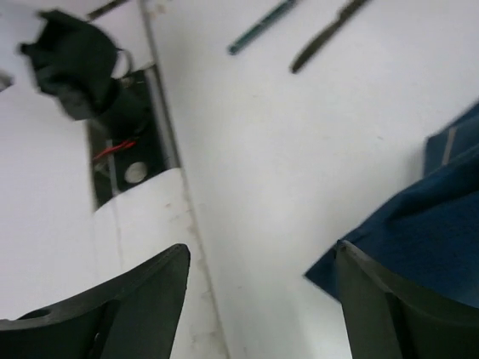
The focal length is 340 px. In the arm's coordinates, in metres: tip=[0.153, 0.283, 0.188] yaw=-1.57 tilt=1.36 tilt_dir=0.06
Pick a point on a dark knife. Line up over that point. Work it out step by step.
Dark knife: pixel (346, 12)
Going straight down, the gripper lands at: (322, 313)
Gap right in the image ≈ 0.063 m
Gap up in the image ≈ 0.361 m
Image right, in the arm's axes = (cos(yaw), sin(yaw)) = (cos(-1.57), sin(-1.57)) = (0.001, -1.000)
Image up, in the arm's axes = (-sin(yaw), cos(yaw)) = (1.000, 0.001)
Move = gap right * image right + gap up * image up = 0.063 * (0.001, -1.000) + 0.361 * (1.000, 0.001) = (0.361, -0.063) m
Goal = tip + move = (0.153, 0.283) + (0.361, -0.063) = (0.514, 0.220) m
Length of the move = sqrt(0.361^2 + (-0.063)^2) = 0.366 m
Lined up already (within 0.02 m)? 0.366 >= 0.02, so no
